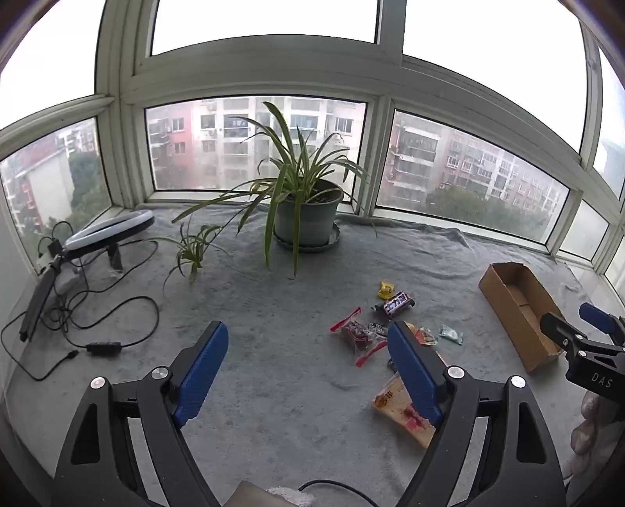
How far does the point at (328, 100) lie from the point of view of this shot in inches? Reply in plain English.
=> The point at (328, 100) is at a depth of 19.3 in.
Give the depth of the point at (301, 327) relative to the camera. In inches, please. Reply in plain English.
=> The point at (301, 327) has a depth from the camera of 13.9 in.
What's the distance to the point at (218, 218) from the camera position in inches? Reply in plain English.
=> As far as I can tell, the point at (218, 218) is 22.9 in from the camera.
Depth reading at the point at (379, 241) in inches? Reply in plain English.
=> The point at (379, 241) lies at roughly 22.1 in from the camera.
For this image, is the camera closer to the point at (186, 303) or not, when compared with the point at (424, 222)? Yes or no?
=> Yes.
